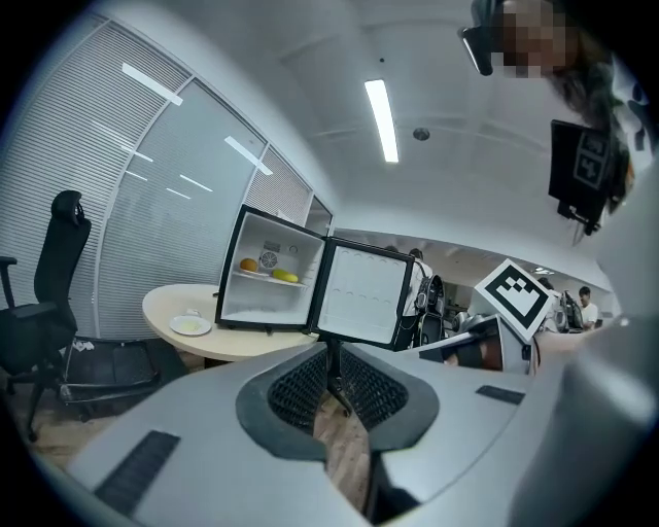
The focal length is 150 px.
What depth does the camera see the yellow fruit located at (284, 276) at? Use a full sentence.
The range from the camera to the yellow fruit located at (284, 276) is 28.9 inches.

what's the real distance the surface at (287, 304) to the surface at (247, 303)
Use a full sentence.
The segment joining the surface at (287, 304) and the surface at (247, 303) has a length of 8.6 inches.

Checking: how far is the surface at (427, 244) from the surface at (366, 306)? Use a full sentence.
The distance of the surface at (427, 244) from the surface at (366, 306) is about 105.6 inches.

